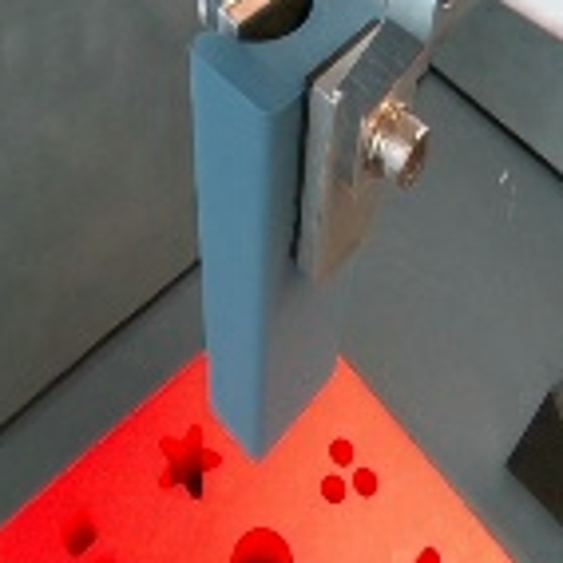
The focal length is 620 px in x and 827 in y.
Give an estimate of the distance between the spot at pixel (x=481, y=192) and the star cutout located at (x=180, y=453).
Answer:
Just about 34.4 cm.
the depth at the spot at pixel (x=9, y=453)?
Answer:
Roughly 41.0 cm.
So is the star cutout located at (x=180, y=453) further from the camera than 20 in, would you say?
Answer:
no
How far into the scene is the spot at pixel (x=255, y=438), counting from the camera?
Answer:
Its depth is about 18.9 cm.
